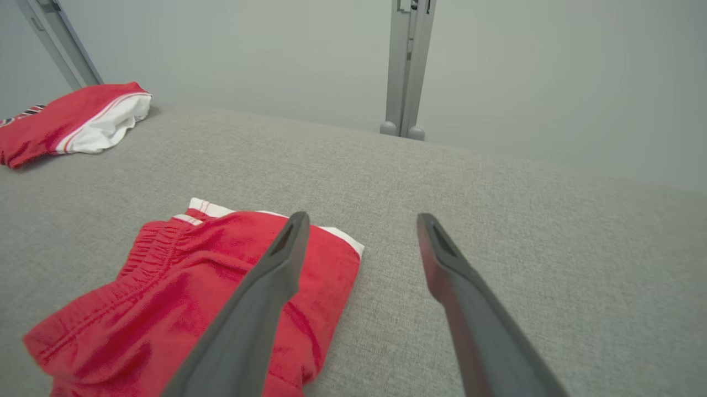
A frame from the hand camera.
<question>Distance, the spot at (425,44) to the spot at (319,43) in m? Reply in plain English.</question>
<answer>The distance separating the spot at (425,44) and the spot at (319,43) is roughly 0.228 metres.</answer>
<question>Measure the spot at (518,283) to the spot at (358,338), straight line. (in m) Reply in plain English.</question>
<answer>distance from the spot at (518,283) to the spot at (358,338) is roughly 0.126 metres</answer>
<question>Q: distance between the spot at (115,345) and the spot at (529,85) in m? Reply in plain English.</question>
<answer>The 3D distance between the spot at (115,345) and the spot at (529,85) comes to 0.669 metres.</answer>
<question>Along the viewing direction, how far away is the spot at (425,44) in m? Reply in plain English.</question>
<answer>The camera sees the spot at (425,44) at a depth of 0.533 metres.</answer>
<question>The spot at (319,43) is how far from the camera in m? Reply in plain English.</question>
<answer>The camera sees the spot at (319,43) at a depth of 0.597 metres.</answer>
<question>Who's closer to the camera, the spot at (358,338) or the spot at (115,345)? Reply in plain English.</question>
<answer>Weighing the spot at (358,338) against the spot at (115,345) for camera distance, the nearer is the spot at (115,345).</answer>
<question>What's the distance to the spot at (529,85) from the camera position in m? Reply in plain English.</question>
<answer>The range from the camera to the spot at (529,85) is 0.517 metres.</answer>
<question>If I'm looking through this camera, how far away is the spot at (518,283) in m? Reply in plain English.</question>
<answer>From the lens, the spot at (518,283) is about 0.200 metres away.</answer>
